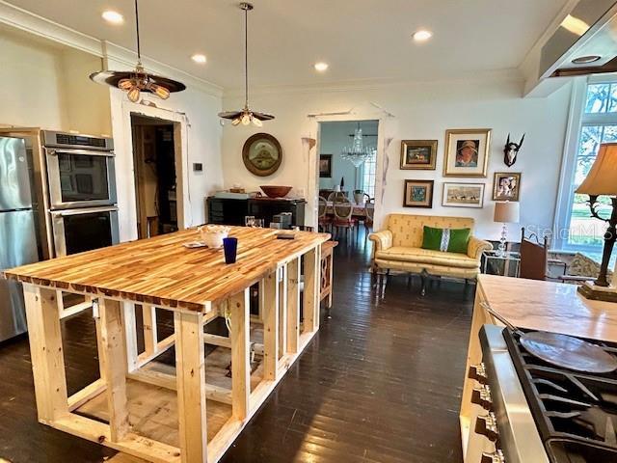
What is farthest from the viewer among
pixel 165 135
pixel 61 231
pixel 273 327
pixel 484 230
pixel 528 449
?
pixel 165 135

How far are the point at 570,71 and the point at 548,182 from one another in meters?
2.02

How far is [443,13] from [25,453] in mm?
4024

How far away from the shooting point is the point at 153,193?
6371 millimetres

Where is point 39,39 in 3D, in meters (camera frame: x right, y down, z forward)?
(-2.75, -1.96, 3.50)

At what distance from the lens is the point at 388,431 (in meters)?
1.90

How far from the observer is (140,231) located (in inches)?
247

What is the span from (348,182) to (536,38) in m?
6.56

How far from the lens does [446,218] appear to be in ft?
15.7

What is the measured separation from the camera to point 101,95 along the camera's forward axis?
151 inches

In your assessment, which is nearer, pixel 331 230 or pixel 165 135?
pixel 165 135

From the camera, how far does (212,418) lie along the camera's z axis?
77.2 inches

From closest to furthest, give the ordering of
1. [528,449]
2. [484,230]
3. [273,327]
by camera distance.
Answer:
1. [528,449]
2. [273,327]
3. [484,230]

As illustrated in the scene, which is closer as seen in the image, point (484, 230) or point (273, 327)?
point (273, 327)

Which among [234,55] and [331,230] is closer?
[234,55]

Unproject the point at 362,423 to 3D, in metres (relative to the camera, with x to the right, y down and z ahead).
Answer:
(0.30, 1.09, 1.95)

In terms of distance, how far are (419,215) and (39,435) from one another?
4560 mm

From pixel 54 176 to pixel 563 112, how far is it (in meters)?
5.65

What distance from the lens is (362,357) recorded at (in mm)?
2664

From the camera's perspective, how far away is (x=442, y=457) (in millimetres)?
1728

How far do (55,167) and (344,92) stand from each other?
3806 millimetres

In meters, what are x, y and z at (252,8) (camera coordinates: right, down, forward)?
(-0.47, -1.85, 2.84)

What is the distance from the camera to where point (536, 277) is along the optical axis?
2.90m
